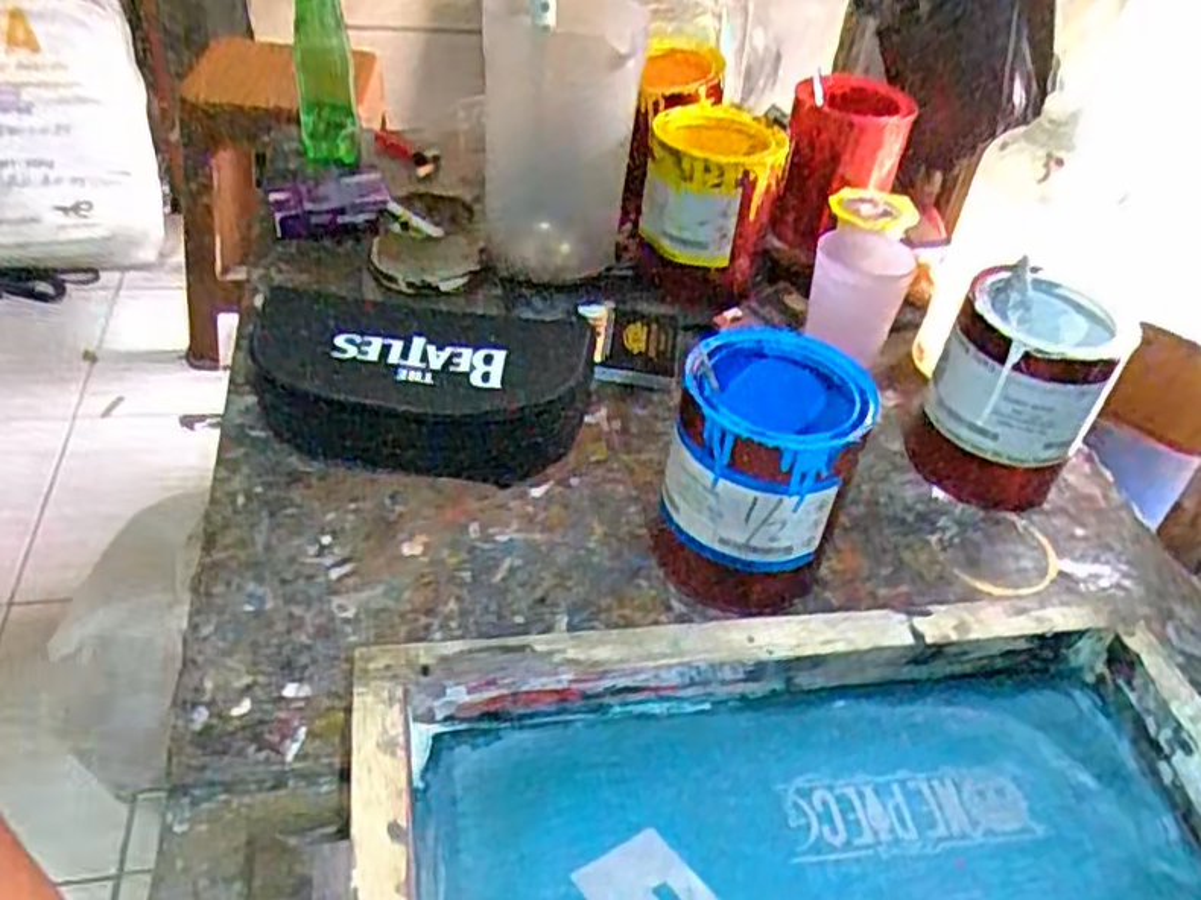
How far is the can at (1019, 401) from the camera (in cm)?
69.4
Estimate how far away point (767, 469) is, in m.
0.541
